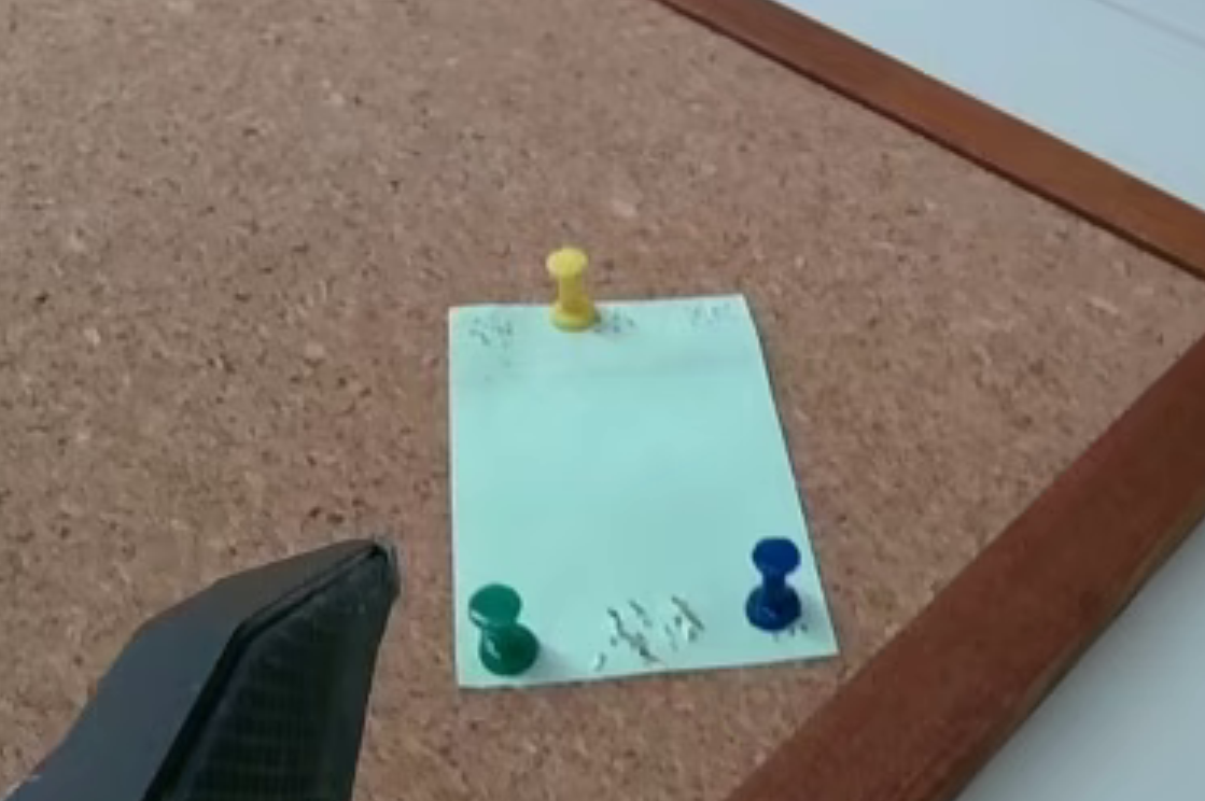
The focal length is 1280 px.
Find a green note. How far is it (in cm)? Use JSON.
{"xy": [618, 492], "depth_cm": 18.8}
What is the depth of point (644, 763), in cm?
15.9
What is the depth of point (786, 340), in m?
0.21
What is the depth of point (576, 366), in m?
0.21
